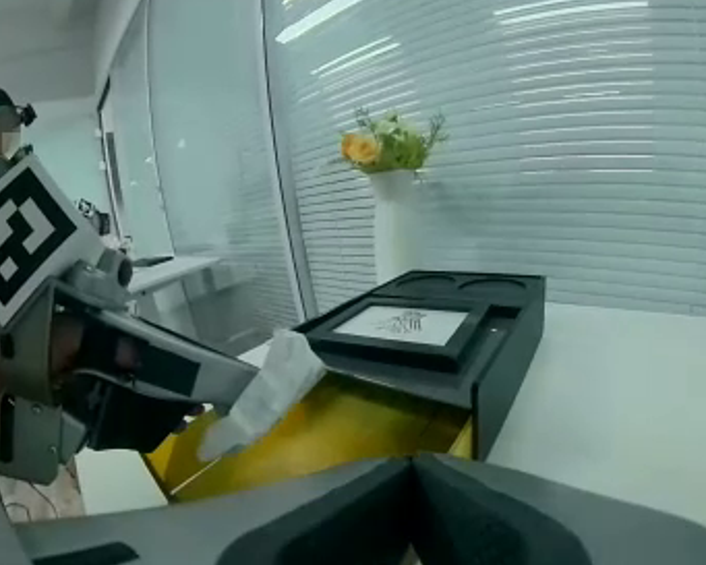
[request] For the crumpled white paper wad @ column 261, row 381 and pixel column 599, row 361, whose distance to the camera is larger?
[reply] Pixel column 599, row 361
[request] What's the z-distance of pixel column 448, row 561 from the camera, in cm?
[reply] ~7.2 cm
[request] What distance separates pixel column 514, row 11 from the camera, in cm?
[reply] ~36.9 cm
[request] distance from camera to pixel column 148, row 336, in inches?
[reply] ~5.8 in
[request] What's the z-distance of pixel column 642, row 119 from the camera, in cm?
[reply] ~29.4 cm
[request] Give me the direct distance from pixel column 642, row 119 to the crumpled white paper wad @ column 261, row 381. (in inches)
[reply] ~21.6 in
